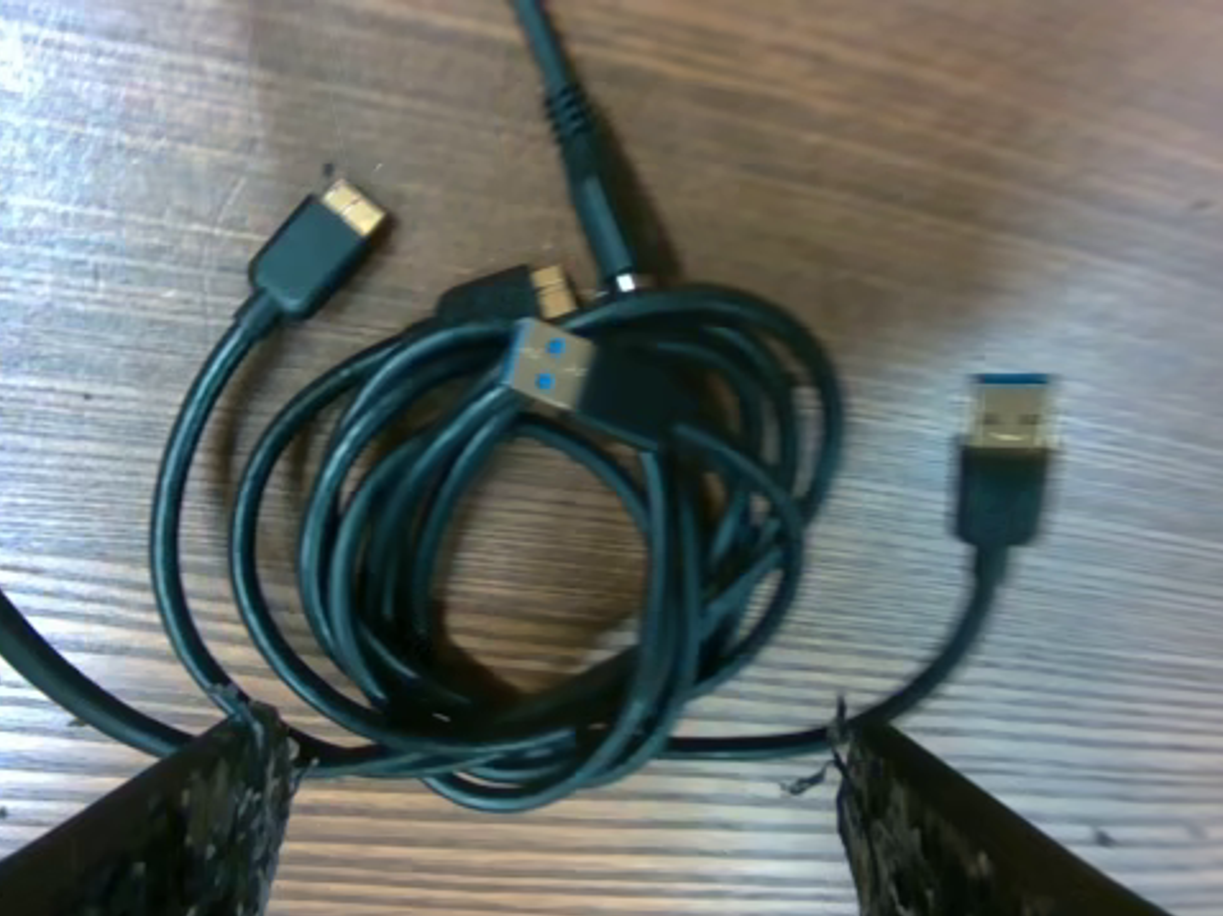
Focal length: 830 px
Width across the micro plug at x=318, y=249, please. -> 1.5 cm
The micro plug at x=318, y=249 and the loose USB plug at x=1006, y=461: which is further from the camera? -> The loose USB plug
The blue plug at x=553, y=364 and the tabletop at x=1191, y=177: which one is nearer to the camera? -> The blue plug
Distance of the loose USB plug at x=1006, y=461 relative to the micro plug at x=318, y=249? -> 17.0 cm
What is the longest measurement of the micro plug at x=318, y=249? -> 2.7 cm
